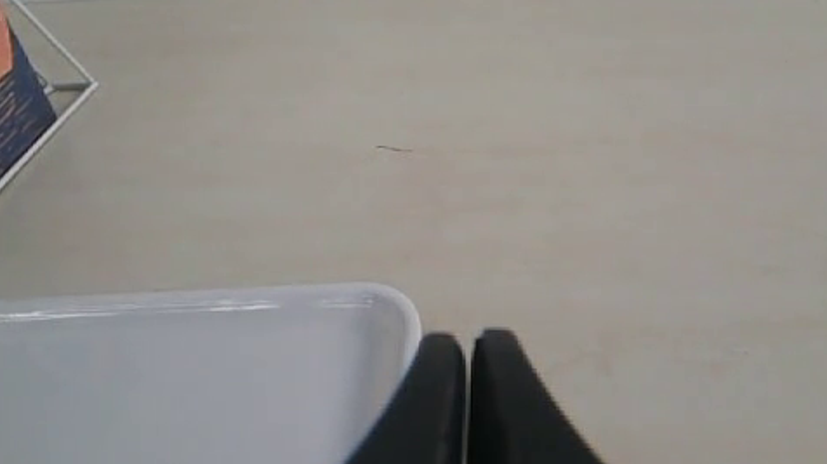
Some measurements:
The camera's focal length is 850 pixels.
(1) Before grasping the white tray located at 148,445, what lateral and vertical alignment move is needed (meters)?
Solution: Just 0.12 m to the left and 0.14 m down.
